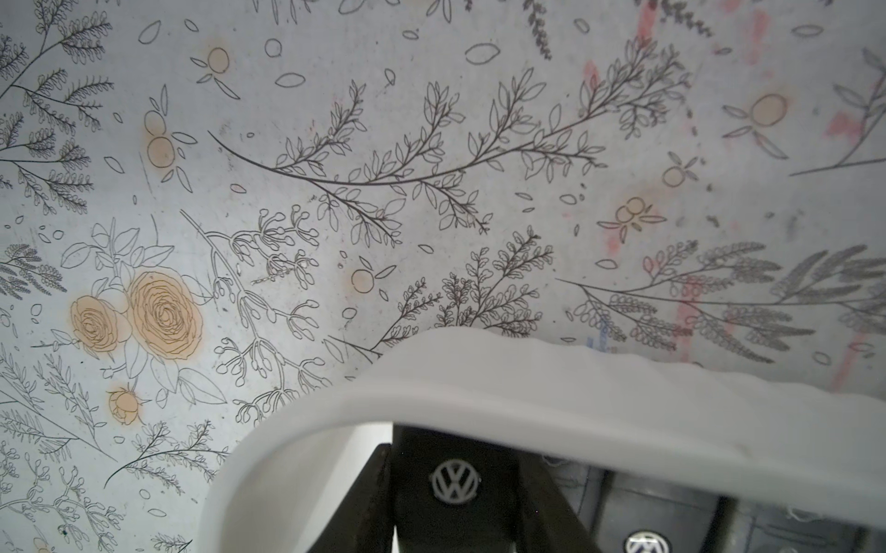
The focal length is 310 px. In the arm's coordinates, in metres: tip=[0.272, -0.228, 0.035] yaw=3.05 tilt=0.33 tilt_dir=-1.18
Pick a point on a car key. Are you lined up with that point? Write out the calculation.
Car key: at (455, 513)
Where the gripper would land: (448, 454)
Error right in the image ≈ 0.005 m
Error up in the image ≈ 0.002 m
Image right, in the arm's axes = (cos(yaw), sin(yaw)) = (cos(3.05), sin(3.05)) = (-0.996, 0.091)
Image up, in the arm's axes = (-sin(yaw), cos(yaw)) = (-0.091, -0.996)
Move = error right × image right + error up × image up = 0.005 × (-0.996, 0.091) + 0.002 × (-0.091, -0.996) = (-0.005, -0.002) m
New position = tip + move = (0.272, -0.228) + (-0.005, -0.002) = (0.267, -0.230) m
Length of the move = √((-0.005)² + (-0.002)²) = 0.005 m
Lined up (within 0.02 m)? 0.005 < 0.02, so yes
